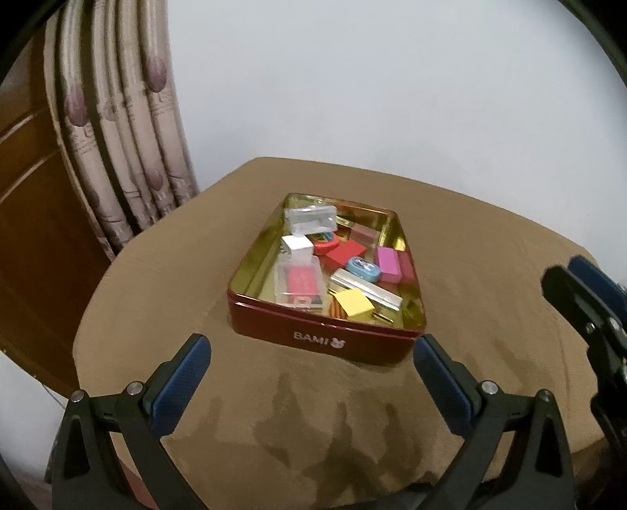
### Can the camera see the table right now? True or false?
True.

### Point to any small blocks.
(348, 253)

